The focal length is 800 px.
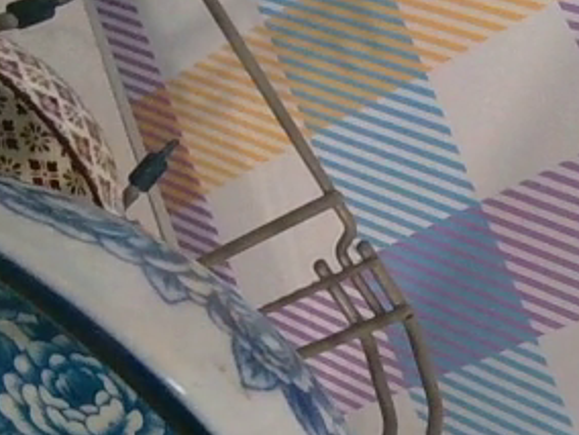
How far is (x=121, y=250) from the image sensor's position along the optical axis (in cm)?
7.4

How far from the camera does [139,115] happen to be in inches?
23.71

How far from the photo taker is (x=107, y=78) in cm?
51.3

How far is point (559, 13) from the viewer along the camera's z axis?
18.17 inches

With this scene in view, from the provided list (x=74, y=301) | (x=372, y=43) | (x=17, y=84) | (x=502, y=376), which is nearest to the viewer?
(x=74, y=301)

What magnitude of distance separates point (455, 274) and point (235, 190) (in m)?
0.167

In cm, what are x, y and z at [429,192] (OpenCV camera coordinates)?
(8.7, -1.5, 49.3)

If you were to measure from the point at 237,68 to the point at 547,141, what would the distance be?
8.65 inches

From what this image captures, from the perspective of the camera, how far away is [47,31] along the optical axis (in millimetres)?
484

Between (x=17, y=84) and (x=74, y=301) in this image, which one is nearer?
(x=74, y=301)

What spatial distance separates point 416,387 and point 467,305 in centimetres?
6.1

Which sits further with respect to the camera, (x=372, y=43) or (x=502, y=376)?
(x=372, y=43)

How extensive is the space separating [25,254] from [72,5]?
0.486 m

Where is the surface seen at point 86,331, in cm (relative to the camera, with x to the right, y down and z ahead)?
(-1.5, 0.9, 6.1)

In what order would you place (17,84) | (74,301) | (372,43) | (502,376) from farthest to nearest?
(372,43)
(502,376)
(17,84)
(74,301)

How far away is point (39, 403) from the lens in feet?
0.416

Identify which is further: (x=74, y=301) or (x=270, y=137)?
(x=270, y=137)

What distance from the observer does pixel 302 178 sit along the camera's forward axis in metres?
0.537

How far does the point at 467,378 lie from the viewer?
47.2 centimetres

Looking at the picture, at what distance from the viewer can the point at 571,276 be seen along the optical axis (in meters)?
0.447

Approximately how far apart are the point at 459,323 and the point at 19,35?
11.66 inches

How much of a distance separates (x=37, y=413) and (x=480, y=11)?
1.375 feet

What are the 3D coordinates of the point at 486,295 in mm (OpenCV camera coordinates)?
(118, 46, 471)
